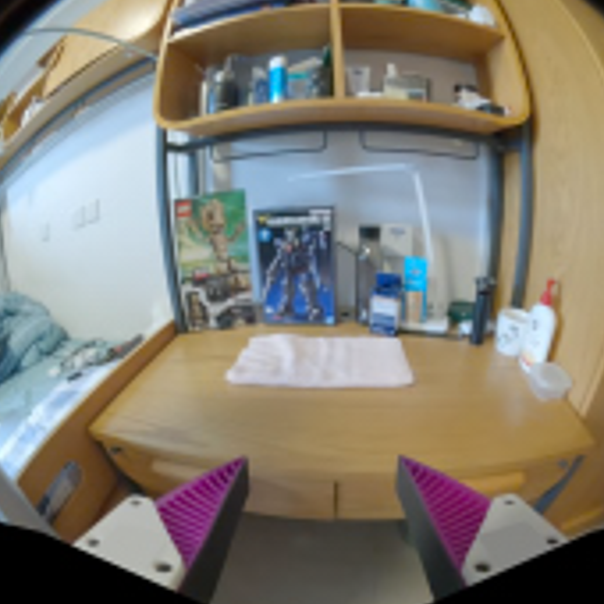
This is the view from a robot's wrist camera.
Question: How far back from the lens is the towel stand bottles near (389, 296) in centimetres?
Answer: 70.5

Question: Give the depth of point (360, 580) relative to the camera. Use centimetres.
Answer: 71.3

Question: Which is closer to the camera if you compare the wooden desk near (186, 424) and point (197, 474)?
Answer: point (197, 474)

Question: Quick one: point (271, 481) or point (435, 90), which is farther out from the camera?
Answer: point (435, 90)

Question: Quick one: depth of point (250, 552) in centimetres?
Answer: 85.4

Question: If I'm looking through this camera, how far away is point (396, 595) in centimetres?
Answer: 63.2

